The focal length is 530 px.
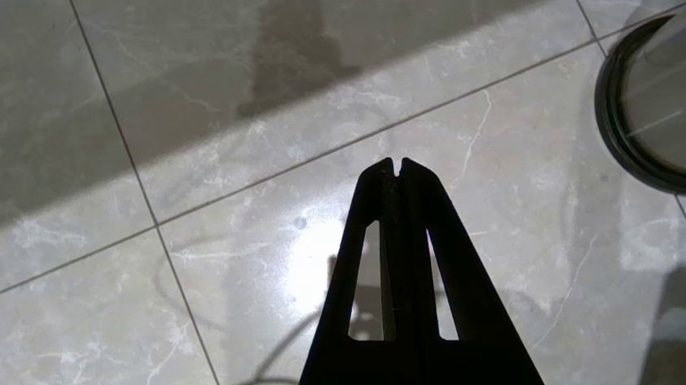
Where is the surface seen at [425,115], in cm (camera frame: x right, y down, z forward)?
(10.4, -9.7, 67.2)

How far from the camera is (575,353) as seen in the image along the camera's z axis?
2.052 feet

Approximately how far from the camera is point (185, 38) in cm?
69.2

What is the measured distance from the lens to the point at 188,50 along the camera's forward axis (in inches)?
27.17

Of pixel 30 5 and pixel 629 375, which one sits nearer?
pixel 629 375

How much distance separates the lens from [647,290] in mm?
634

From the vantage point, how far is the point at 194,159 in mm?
669

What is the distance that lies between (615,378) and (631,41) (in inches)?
16.13

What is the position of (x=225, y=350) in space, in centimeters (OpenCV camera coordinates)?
(-14.1, 18.9, 63.4)

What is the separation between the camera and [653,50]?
58.4 centimetres

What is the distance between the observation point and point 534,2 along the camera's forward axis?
0.691 m

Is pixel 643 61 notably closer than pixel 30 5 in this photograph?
Yes

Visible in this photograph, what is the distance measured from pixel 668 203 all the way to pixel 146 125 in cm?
65.8

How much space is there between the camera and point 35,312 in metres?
0.647

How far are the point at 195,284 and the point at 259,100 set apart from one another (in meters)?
0.242

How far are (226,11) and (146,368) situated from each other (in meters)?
0.457

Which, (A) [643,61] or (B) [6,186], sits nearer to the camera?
(A) [643,61]

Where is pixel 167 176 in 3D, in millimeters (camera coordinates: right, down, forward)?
(-219, -20, 666)

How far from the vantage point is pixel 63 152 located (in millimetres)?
673

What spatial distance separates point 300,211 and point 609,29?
46.0 centimetres

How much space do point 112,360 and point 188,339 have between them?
0.312ft
